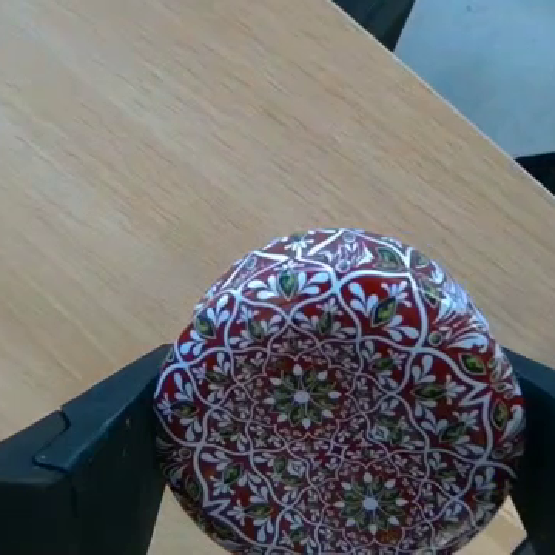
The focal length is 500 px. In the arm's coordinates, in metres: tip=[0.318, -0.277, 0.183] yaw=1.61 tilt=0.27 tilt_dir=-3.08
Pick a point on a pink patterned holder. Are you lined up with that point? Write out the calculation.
Pink patterned holder: pixel (338, 398)
Going straight down, the gripper lands at: (337, 364)
Error right in the image ≈ -0.003 m
Error up in the image ≈ 0.002 m
Image right, in the arm's axes = (cos(yaw), sin(yaw)) = (cos(1.61), sin(1.61)) = (-0.039, 0.999)
Image up, in the arm's axes = (-sin(yaw), cos(yaw)) = (-0.999, -0.039)
Move = error right × image right + error up × image up = -0.003 × (-0.039, 0.999) + 0.002 × (-0.999, -0.039) = (-0.002, -0.003) m
Goal = tip + move = (0.318, -0.277) + (-0.002, -0.003) = (0.316, -0.280) m
Length of the move = √((-0.002)² + (-0.003)²) = 0.004 m
Lined up (within 0.02 m)? 0.004 < 0.02, so yes
